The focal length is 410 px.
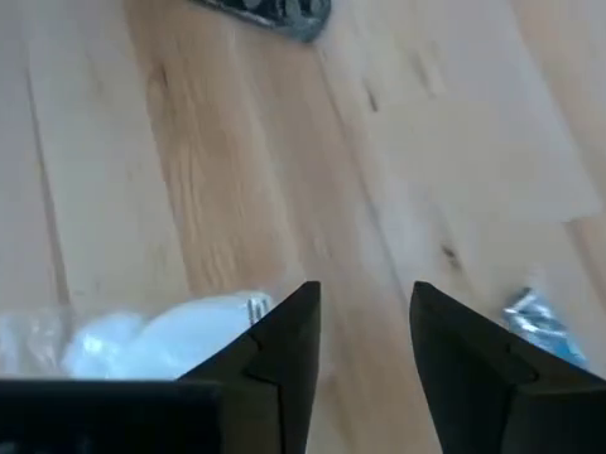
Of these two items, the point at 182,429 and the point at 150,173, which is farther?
the point at 150,173

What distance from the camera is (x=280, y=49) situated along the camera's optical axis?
18.5 cm

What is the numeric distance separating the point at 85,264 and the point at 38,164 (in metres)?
0.047

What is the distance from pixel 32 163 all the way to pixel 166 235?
63 millimetres

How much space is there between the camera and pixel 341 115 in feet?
0.584

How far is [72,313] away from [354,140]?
0.425 feet

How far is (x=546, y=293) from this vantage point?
0.161 meters

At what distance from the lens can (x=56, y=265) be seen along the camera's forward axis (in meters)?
0.162

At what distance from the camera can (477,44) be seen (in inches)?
7.39

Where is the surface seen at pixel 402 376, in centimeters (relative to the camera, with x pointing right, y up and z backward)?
(3.8, -5.7, -15.3)

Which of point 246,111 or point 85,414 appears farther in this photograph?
point 246,111

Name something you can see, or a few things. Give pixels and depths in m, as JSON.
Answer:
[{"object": "white packet", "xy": [163, 339], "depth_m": 0.138}]

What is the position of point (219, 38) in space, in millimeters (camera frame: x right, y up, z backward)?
(-37, 85, -186)

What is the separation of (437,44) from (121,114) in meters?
0.144

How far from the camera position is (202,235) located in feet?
0.542

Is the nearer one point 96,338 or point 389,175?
point 96,338

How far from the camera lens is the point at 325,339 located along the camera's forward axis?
0.156 meters

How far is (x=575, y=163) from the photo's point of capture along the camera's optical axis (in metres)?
0.174
